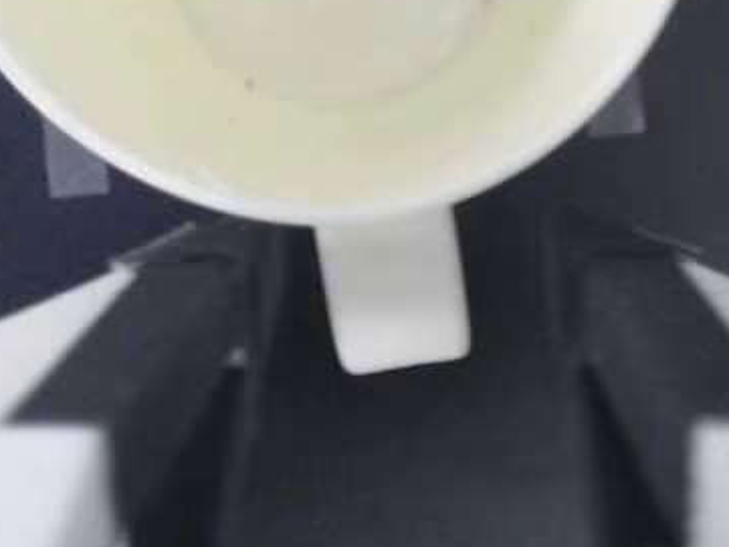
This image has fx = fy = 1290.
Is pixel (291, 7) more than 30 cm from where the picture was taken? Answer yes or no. No.
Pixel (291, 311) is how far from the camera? Depth: 21.9 cm.
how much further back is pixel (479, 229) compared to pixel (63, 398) Pixel (479, 229) sits 14.2 cm further back.
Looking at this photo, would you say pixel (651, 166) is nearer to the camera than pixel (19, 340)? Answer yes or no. No.
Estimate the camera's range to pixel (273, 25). It's 21.1 cm away.
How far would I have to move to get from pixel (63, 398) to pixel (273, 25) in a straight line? It comes to 14.3 cm.
